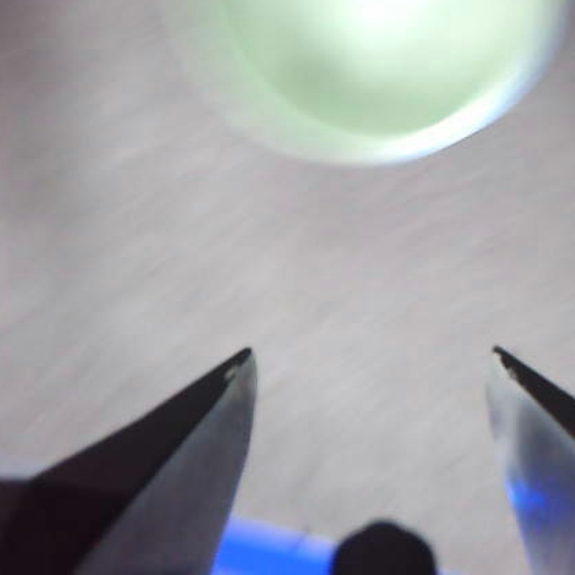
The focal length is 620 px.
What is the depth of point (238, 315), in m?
0.348
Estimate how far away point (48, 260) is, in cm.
38.0
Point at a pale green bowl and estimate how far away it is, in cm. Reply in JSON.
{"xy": [355, 40], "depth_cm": 28.5}
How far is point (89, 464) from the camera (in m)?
0.083
